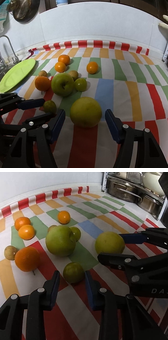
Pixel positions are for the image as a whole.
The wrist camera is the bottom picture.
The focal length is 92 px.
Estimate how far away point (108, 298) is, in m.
0.065
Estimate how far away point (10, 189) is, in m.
0.233
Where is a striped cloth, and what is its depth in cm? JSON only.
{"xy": [87, 232], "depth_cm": 20.0}
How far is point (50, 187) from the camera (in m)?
0.328
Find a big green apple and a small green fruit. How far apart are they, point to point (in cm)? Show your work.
Big green apple: at (60, 242), depth ≈ 12.7 cm
Small green fruit: at (73, 272), depth ≈ 11.3 cm
Gap across the image ≈ 4.2 cm
Depth gap = 12.7 - 11.3 = 1.4 cm
Distance = √(gap across the image² + depth gap²) = √(4.2² + 1.4²) = 4.4 cm
